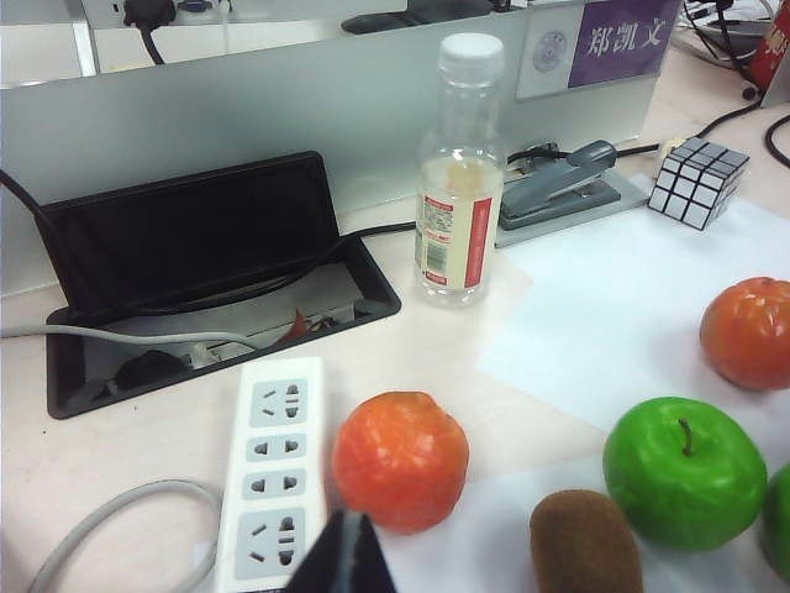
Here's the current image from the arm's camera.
[request] Figure out whether the power strip at pixel (x=273, y=521) lies left or right of the hand.
a) left
b) right
[reply] a
[request] How far forward must the end effector still travel before its fingertips come level with the power strip at pixel (x=273, y=521)?
a) 13.7 cm
b) 6.3 cm
[reply] a
